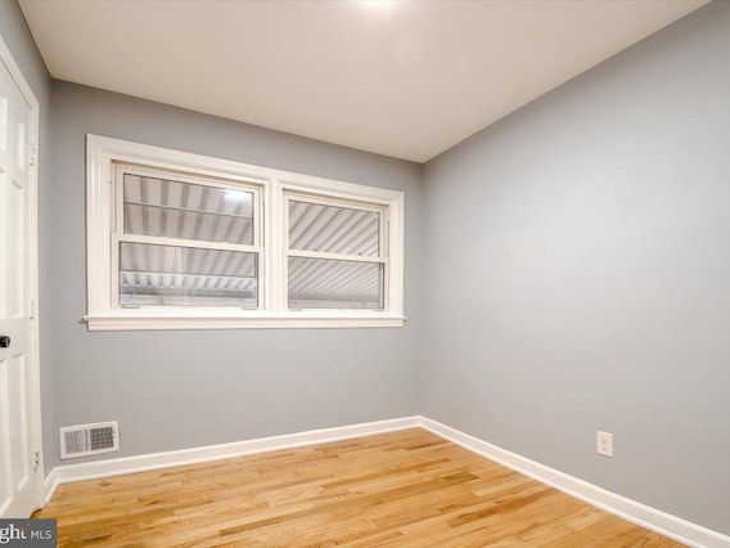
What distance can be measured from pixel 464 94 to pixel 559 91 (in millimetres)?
604

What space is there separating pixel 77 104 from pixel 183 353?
177cm

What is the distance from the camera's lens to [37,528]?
5.38 ft

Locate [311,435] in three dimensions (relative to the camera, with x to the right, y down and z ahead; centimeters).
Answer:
(-43, 133, 311)

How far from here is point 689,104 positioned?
1766 millimetres

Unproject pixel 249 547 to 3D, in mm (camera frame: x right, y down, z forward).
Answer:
(-531, 1268, 1763)

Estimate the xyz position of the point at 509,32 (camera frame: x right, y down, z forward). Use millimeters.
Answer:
(761, -1264, 1938)

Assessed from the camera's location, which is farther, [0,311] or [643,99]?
[643,99]

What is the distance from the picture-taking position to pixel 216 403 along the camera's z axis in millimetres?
2808

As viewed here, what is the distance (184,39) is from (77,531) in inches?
101

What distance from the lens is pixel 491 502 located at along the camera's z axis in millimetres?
2149

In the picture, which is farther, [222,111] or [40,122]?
[222,111]

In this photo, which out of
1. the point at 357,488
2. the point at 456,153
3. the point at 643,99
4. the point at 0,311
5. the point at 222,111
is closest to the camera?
the point at 0,311

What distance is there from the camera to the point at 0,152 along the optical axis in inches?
64.7

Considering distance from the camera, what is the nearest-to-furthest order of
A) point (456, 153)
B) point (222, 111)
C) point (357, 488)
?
1. point (357, 488)
2. point (222, 111)
3. point (456, 153)

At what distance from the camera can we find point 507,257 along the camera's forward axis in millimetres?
2754

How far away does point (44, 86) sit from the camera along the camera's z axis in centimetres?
228

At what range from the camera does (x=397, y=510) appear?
208cm

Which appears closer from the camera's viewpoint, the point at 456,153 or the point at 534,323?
the point at 534,323

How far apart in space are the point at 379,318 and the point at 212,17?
2.45 m

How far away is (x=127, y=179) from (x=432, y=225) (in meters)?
2.50

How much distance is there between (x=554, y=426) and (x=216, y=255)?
2.69 meters

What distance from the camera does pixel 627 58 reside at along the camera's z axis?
2.02m
